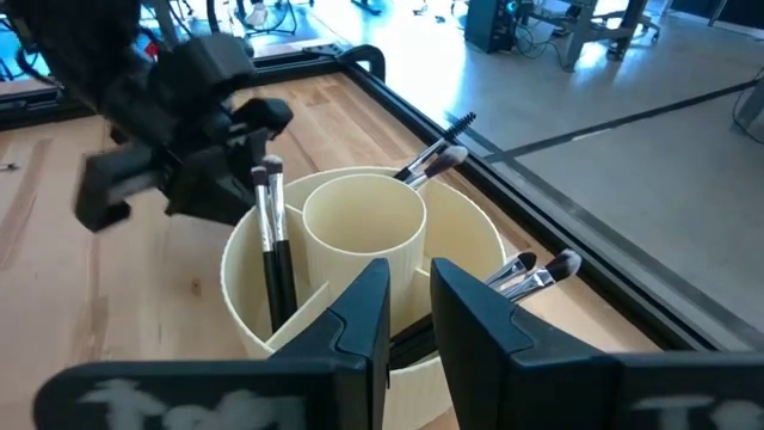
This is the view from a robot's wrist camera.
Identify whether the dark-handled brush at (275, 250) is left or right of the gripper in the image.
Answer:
Left
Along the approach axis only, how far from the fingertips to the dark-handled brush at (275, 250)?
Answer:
10.7 cm
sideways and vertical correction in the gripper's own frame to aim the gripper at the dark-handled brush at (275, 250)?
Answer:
7.2 cm left and 4.4 cm down
